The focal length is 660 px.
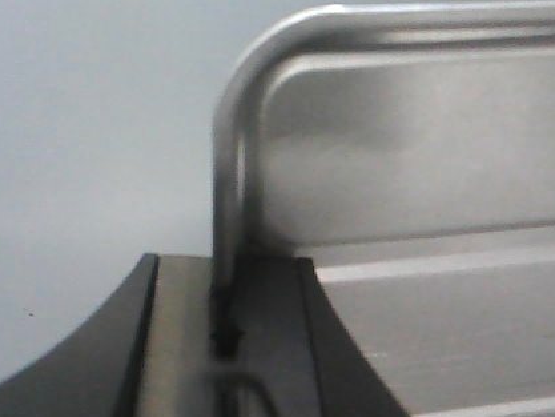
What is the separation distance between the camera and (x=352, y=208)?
0.435ft

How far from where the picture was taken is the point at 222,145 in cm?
11.5

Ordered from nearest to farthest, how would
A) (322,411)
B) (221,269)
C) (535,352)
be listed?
1. (322,411)
2. (221,269)
3. (535,352)

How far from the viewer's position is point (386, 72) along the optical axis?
119 millimetres

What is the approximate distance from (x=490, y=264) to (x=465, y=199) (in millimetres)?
18

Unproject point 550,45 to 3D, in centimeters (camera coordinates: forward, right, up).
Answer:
(13.1, 5.2, 3.1)

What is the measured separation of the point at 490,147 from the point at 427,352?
0.164 ft

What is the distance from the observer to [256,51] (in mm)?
113

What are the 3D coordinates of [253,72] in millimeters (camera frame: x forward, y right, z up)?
(113, -4, 24)

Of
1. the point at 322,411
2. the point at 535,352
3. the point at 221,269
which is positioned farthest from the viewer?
the point at 535,352

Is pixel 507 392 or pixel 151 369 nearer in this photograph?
pixel 151 369

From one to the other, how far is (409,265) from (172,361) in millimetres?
65

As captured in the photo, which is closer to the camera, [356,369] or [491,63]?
[356,369]

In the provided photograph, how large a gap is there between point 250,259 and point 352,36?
0.144 feet

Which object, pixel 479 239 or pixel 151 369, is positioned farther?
pixel 479 239

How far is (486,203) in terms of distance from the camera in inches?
5.62

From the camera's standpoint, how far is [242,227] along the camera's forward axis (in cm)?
12.5

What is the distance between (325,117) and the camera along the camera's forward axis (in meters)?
0.119

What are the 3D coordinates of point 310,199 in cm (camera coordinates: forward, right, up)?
(12.9, 0.6, 0.2)

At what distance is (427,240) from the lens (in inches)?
5.65

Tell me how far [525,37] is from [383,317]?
2.51 inches

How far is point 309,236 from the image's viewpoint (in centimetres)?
13.3
